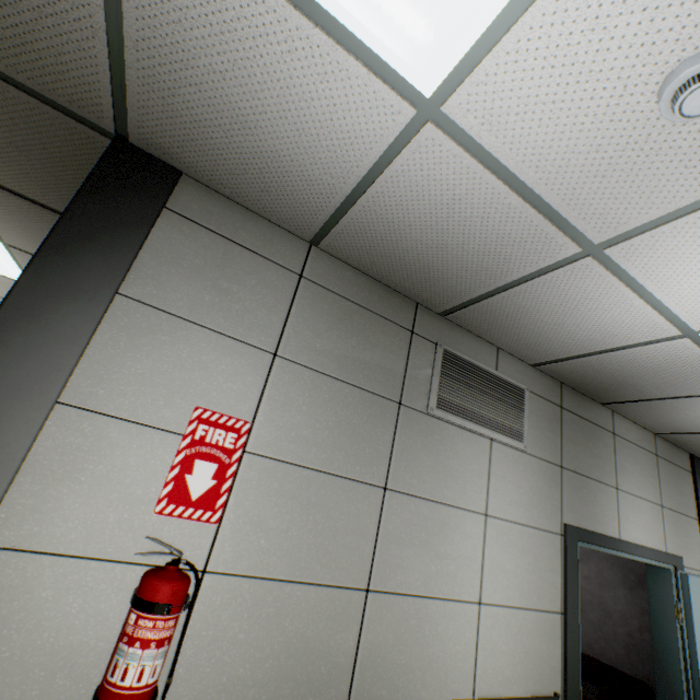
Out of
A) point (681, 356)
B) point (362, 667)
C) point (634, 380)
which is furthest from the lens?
point (634, 380)

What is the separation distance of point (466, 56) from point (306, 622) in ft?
7.37

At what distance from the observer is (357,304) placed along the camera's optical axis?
212 centimetres

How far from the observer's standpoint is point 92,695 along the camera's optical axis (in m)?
1.19

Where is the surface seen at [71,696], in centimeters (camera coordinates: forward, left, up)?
(117, 93, -116)

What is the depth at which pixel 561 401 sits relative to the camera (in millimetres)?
2961

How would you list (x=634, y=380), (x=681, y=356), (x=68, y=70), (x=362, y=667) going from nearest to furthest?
(x=68, y=70), (x=362, y=667), (x=681, y=356), (x=634, y=380)

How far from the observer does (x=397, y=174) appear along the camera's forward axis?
57.7 inches

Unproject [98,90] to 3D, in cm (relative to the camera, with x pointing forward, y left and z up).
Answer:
(142, 102, 105)

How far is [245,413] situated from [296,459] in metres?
0.34

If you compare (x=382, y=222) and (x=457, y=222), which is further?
(x=382, y=222)

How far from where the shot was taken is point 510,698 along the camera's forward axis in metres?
1.99

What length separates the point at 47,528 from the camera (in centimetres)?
123

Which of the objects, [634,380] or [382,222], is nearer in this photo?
[382,222]

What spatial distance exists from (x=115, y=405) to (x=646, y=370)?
10.6ft

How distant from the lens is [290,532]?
1633mm

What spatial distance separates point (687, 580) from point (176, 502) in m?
4.37

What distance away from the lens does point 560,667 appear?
2.29 metres

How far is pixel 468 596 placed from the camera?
6.73 feet

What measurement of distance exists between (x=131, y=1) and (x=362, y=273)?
147cm

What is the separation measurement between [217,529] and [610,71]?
6.86ft

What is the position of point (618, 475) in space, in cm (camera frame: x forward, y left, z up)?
(315, -242, -113)
